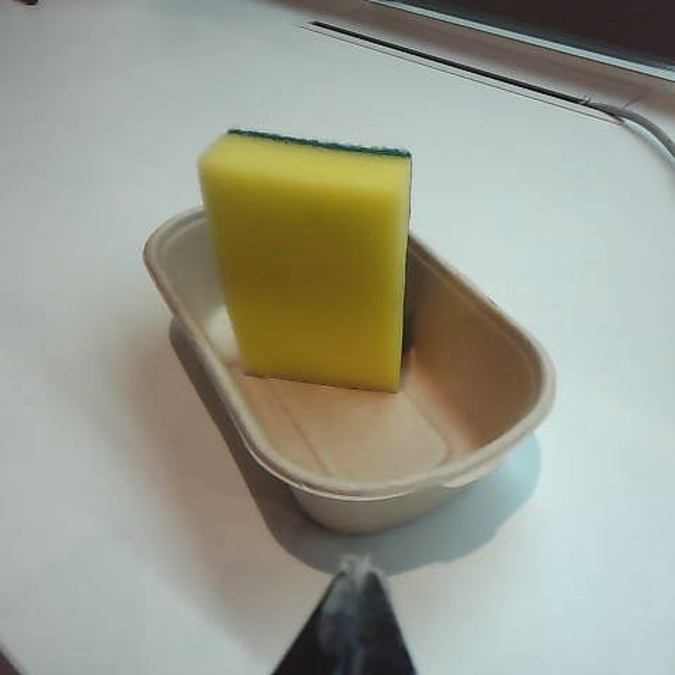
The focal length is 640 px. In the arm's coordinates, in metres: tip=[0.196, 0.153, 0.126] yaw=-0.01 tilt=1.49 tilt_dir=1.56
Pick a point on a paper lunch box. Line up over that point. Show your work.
Paper lunch box: pixel (497, 408)
Where the gripper would land: below the picture
Error right in the picture ≈ 0.042 m
Error up in the picture ≈ 0.134 m
Picture right, in the arm's axes = (cos(yaw), sin(yaw)) = (cos(-0.01), sin(-0.01)) = (1.000, -0.010)
Picture up, in the arm's axes = (-sin(yaw), cos(yaw)) = (0.010, 1.000)
Move = error right × picture right + error up × picture up = 0.042 × (1.000, -0.010) + 0.134 × (0.010, 1.000) = (0.043, 0.134) m
Goal = tip + move = (0.196, 0.153) + (0.043, 0.134) = (0.239, 0.287) m
Length of the move = √(0.043² + 0.134²) = 0.141 m
Lined up already (within 0.02 m)? 0.141 ≥ 0.02, so no
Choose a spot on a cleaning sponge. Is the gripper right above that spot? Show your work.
Cleaning sponge: pixel (314, 259)
Where the gripper would land: below the picture
Error right in the picture ≈ -0.029 m
Error up in the picture ≈ 0.145 m
Picture right, in the arm's axes = (cos(yaw), sin(yaw)) = (cos(-0.01), sin(-0.01)) = (1.000, -0.010)
Picture up, in the arm's axes = (-sin(yaw), cos(yaw)) = (0.010, 1.000)
Move = error right × picture right + error up × picture up = -0.029 × (1.000, -0.010) + 0.145 × (0.010, 1.000) = (-0.028, 0.145) m
Goal = tip + move = (0.196, 0.153) + (-0.028, 0.145) = (0.168, 0.298) m
Length of the move = √((-0.028)² + 0.145²) = 0.148 m
Lined up (within 0.02 m)? 0.148 ≥ 0.02, so no
